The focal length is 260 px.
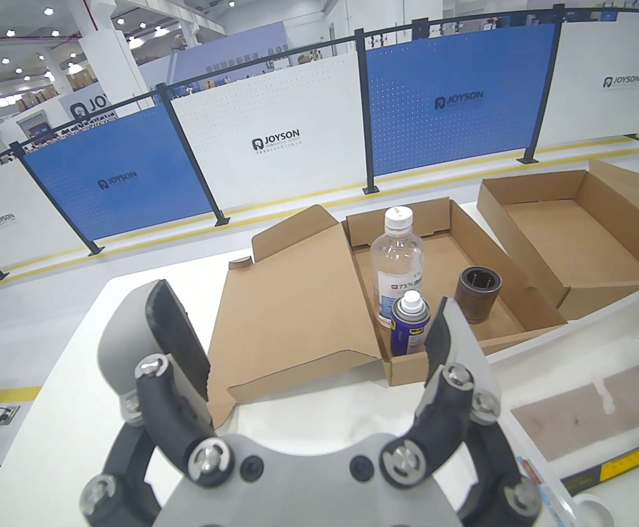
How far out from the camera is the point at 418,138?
7.559 ft

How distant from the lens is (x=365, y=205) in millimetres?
2269

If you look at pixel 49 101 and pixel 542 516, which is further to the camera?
pixel 49 101

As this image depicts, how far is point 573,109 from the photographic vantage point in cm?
219.4

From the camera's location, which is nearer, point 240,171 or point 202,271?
point 202,271

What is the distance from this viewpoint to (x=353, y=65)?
195.5cm

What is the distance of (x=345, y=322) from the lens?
349 millimetres

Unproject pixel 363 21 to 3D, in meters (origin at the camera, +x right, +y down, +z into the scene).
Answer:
(0.380, -2.088, 2.305)

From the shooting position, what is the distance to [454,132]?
2.28 meters

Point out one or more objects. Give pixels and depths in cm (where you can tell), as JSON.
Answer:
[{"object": "clear bottle", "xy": [397, 268]}, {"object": "dark metal cylinder", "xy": [478, 293], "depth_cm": 34.2}, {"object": "blue spray can", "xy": [408, 325], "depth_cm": 29.9}]

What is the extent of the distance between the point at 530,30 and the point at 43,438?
10.307ft

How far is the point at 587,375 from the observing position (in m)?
0.30

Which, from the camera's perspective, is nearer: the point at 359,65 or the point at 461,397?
the point at 461,397

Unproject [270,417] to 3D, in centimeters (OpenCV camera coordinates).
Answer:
(-6.4, 20.2, 32.4)

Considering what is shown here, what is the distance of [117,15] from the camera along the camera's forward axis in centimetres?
207.6

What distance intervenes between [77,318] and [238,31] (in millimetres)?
2628

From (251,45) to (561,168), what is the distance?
8.926ft

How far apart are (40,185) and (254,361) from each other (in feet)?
10.31
